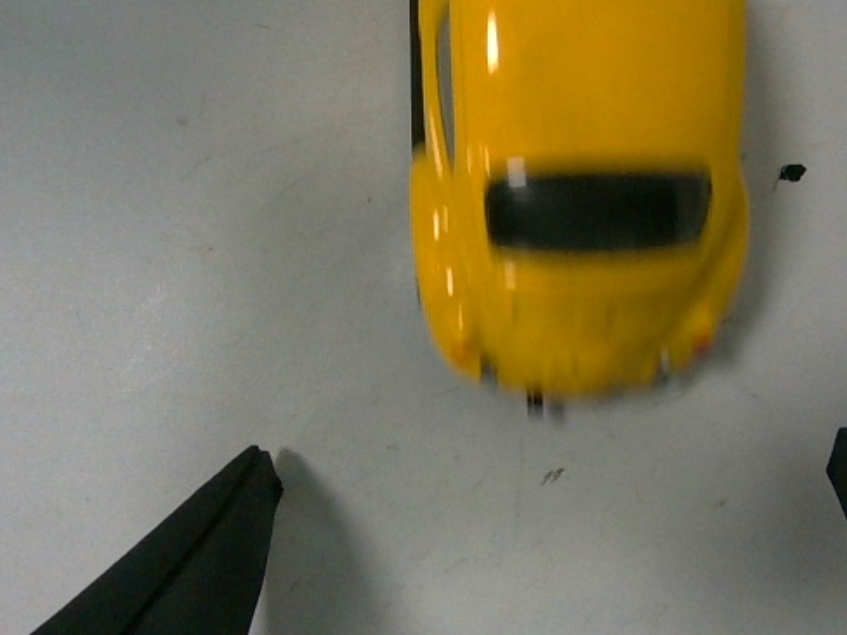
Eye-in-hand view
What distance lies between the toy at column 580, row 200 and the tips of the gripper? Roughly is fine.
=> About 0.04 m.
